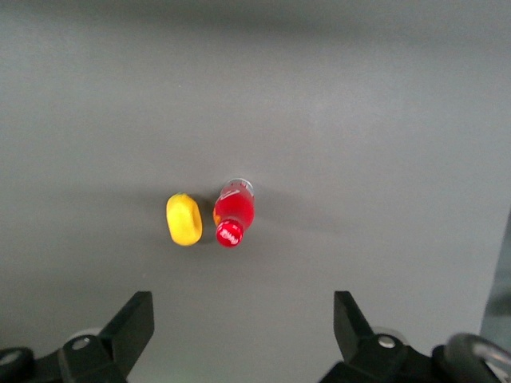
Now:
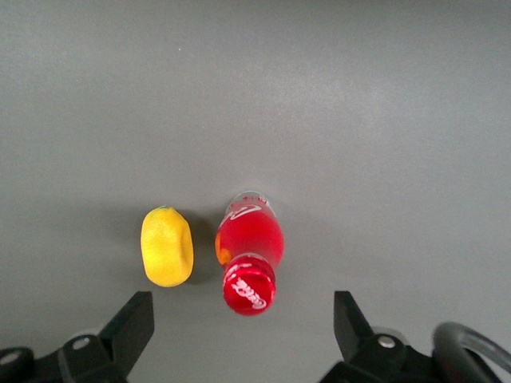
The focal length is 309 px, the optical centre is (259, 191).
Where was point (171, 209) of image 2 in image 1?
[184, 194]
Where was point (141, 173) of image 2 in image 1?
[162, 172]
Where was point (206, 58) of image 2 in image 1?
[198, 90]
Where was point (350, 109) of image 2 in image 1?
[301, 117]
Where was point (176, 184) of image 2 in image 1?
[186, 177]
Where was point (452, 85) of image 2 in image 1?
[372, 94]
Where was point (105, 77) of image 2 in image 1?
[132, 109]
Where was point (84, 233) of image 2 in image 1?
[127, 214]
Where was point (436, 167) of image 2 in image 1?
[365, 153]
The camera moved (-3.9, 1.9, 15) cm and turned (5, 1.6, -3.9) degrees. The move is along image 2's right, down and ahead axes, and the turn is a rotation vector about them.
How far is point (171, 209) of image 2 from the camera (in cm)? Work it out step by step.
Match in image 1: (184, 194)
Lens distortion: small
With the camera's turn undone = (184, 194) rotated by (-5, -1.6, 3.9) degrees = (174, 216)
Parallax in y = 216 - 209 = 7 px, too small to triangulate
Estimated depth: about 29.8 cm
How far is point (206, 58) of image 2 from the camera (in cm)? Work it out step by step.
Match in image 1: (198, 90)
Lens distortion: small
With the camera's turn undone = (198, 90) rotated by (-5, -1.6, 3.9) degrees = (197, 115)
Parallax in y = 115 - 58 = 57 px
Pixels from centre = 115 - 191 = -76 px
Depth = (focal length * move down - pixels from centre * move ahead) / parallax = (309 * 1.9 - (-76) * 15) / 57 = (587.1 - (-1140)) / 57 = 1727.1 / 57 = 30.3 cm
